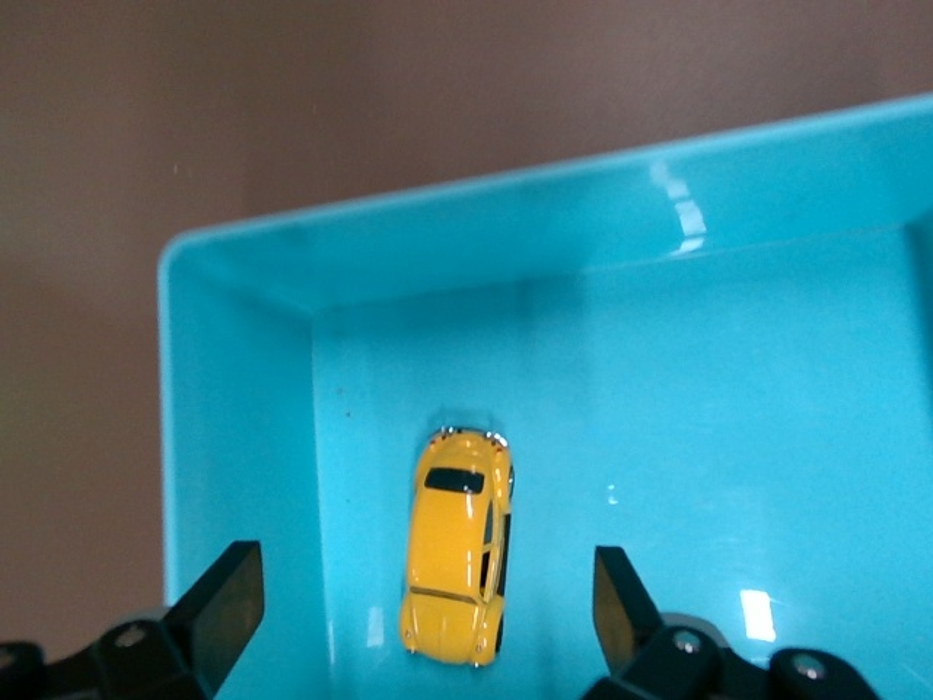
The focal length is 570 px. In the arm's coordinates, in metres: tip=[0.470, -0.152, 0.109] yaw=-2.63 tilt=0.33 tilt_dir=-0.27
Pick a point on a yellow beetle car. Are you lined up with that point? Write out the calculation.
Yellow beetle car: at (464, 477)
Going straight down, the gripper lands at: (495, 505)
Gap right in the image ≈ -0.014 m
Gap up in the image ≈ 0.012 m
Image right, in the arm's axes = (cos(yaw), sin(yaw)) = (cos(-2.63), sin(-2.63)) = (-0.872, -0.490)
Image up, in the arm's axes = (-sin(yaw), cos(yaw)) = (0.490, -0.872)
Move = gap right × image right + gap up × image up = -0.014 × (-0.872, -0.490) + 0.012 × (0.490, -0.872) = (0.018, -0.004) m
Goal = tip + move = (0.470, -0.152) + (0.018, -0.004) = (0.488, -0.156) m
Distance to move = √(0.018² + (-0.004)²) = 0.018 m
Lined up (within 0.02 m)? 0.018 < 0.02, so yes
